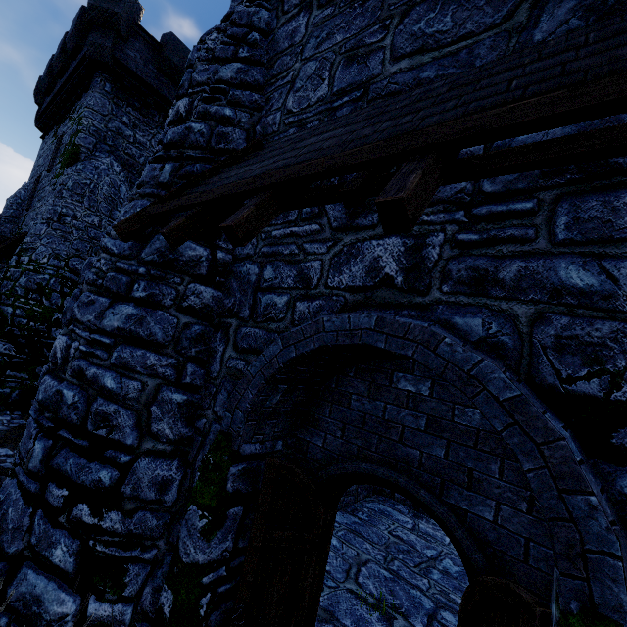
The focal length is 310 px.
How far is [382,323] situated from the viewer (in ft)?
8.73

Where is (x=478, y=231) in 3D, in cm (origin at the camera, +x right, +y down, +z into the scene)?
(129, -64, 245)

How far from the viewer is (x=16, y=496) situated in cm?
384

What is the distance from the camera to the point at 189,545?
10.7 feet

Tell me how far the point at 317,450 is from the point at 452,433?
66.0 inches

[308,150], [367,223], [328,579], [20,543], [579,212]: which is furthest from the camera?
[328,579]

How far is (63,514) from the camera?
3564 millimetres

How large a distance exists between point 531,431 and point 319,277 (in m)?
2.18

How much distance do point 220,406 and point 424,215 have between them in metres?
3.06

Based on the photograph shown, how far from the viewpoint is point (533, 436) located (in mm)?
1894

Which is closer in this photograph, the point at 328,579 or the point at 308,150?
the point at 308,150

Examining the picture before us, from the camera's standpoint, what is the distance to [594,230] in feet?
6.61

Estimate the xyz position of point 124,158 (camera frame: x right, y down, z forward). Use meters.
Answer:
(-8.60, -7.08, 14.29)

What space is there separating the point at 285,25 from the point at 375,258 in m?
4.58

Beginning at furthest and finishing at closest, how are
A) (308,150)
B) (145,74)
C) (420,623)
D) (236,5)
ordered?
(145,74) > (236,5) > (420,623) > (308,150)

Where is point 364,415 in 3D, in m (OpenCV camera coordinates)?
(0.61, 1.22, 3.72)

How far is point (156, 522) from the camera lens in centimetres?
362

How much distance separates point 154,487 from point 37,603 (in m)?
1.51

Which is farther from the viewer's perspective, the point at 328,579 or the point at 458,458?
the point at 328,579

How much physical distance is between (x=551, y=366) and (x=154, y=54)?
64.2 feet

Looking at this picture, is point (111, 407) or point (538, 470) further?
point (111, 407)

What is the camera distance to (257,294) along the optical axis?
12.7 feet

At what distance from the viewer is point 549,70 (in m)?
1.84
